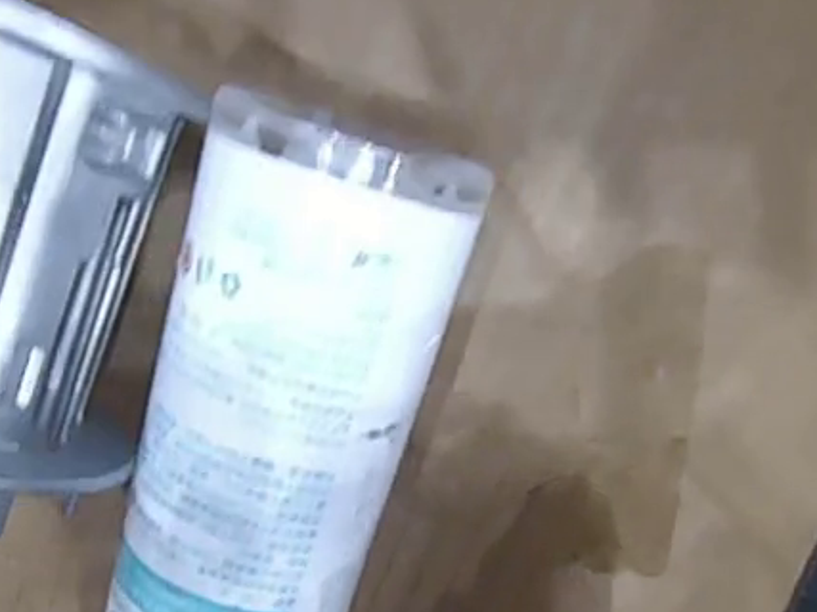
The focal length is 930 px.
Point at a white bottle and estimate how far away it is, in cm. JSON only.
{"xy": [328, 243], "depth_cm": 11.3}
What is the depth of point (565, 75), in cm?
14.2
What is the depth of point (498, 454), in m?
0.167
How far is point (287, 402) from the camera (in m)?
0.122
